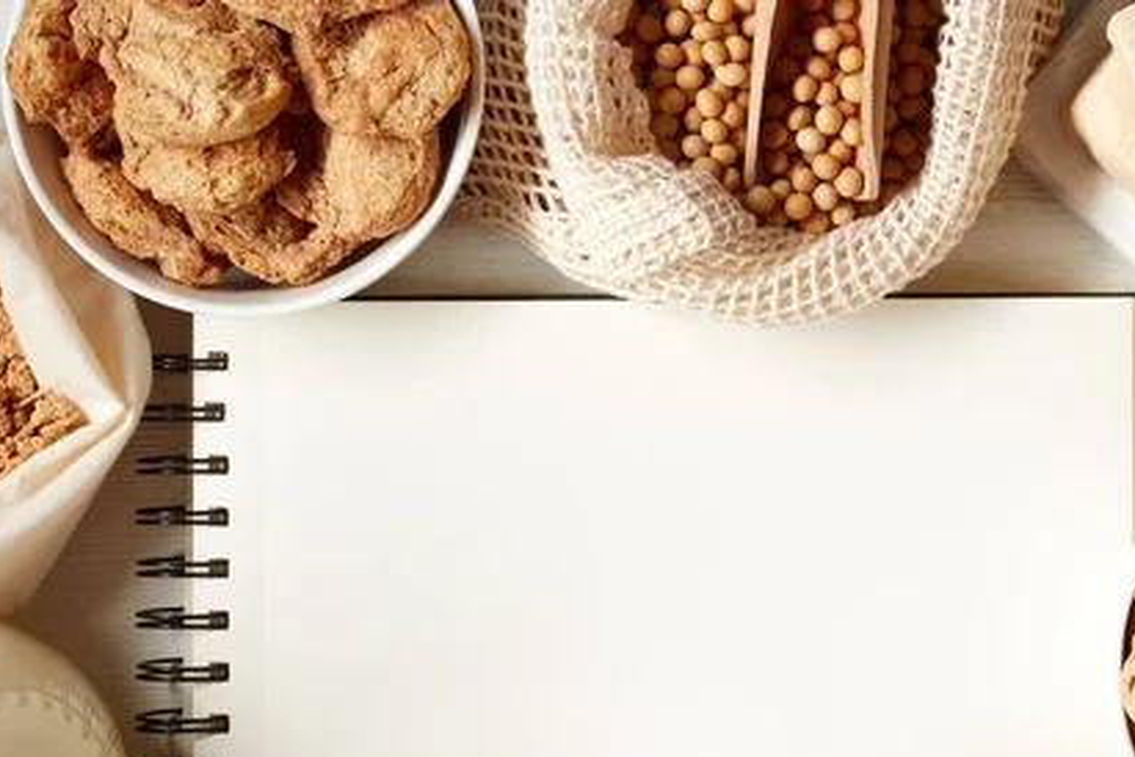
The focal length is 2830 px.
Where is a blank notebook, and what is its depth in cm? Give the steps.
Location: (669, 589)
Endpoints: (197, 598), (1125, 589)
Apparent size = √((1125 − 197)² + (598 − 589)²) = 928 px
Actual size ≈ 23.0 cm
Depth = focal length × actual size / apparent size = 2830 × 23.0 / 928 = 70.1 cm
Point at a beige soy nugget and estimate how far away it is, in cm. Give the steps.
Location: (205, 169)
Endpoints: (122, 167), (288, 172)
Apparent size = √((288 − 122)² + (172 − 167)²) = 166 px
Actual size ≈ 3.8 cm
Depth = focal length × actual size / apparent size = 2830 × 3.8 / 166 = 64.8 cm
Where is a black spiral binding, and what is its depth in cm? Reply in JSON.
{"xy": [180, 614], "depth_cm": 70.4}
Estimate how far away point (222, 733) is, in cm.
70.7
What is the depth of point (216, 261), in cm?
67.1
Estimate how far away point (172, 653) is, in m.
0.718
